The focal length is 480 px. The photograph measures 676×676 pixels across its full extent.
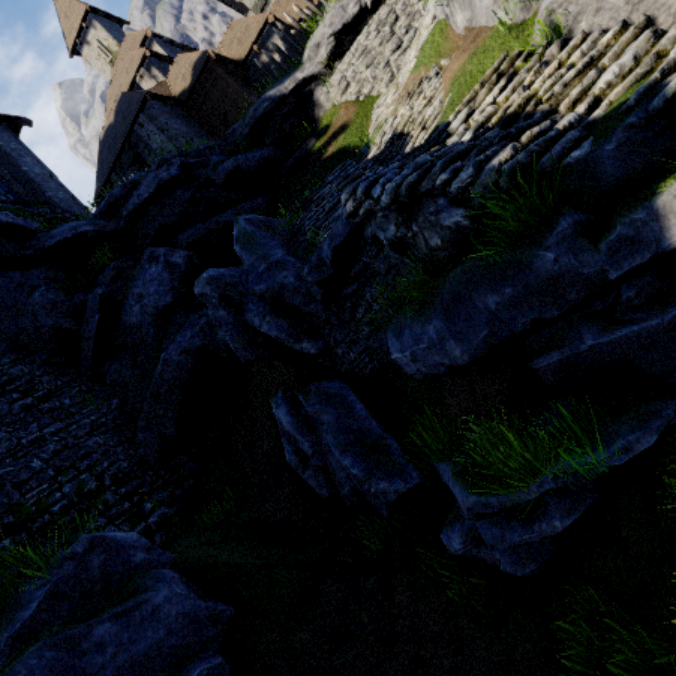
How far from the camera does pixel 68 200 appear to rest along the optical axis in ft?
68.1

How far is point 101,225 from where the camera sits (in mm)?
17000

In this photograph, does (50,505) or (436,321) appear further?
(50,505)

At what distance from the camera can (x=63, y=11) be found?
134 ft

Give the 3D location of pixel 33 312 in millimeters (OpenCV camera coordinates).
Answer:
(-9156, -712, 14450)

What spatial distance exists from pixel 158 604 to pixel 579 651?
5.77 meters

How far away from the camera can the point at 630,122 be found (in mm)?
4740

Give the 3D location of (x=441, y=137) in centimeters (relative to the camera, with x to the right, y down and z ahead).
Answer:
(176, -338, 847)

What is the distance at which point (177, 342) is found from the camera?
561 inches

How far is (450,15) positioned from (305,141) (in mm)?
9602

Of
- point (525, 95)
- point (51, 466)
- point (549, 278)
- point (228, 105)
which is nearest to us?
point (549, 278)

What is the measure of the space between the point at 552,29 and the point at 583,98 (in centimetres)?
221

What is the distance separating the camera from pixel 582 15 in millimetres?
7299

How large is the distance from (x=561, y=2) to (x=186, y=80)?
25610mm

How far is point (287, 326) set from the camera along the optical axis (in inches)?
441

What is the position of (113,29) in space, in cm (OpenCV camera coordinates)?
(-1819, -2475, 4058)

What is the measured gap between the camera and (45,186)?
20404 mm

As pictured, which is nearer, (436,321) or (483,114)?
(436,321)

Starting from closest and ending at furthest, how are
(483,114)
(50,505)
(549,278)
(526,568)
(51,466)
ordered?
1. (549,278)
2. (526,568)
3. (483,114)
4. (50,505)
5. (51,466)

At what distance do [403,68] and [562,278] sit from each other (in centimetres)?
1384

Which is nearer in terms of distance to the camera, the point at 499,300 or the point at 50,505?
the point at 499,300

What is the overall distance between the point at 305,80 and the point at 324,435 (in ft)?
52.6

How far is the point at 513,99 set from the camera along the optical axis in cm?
752
